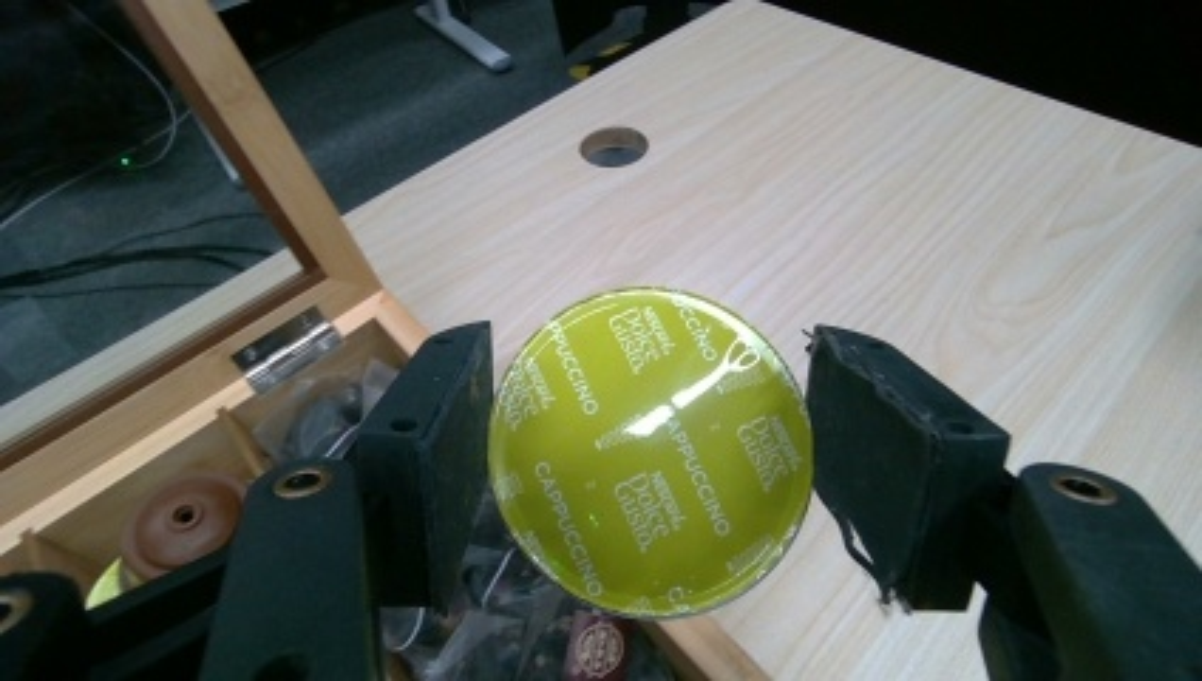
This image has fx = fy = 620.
Does the round coffee capsule @ (653, 444) measure less than 8 centimeters from side to side? (Y/N) Y
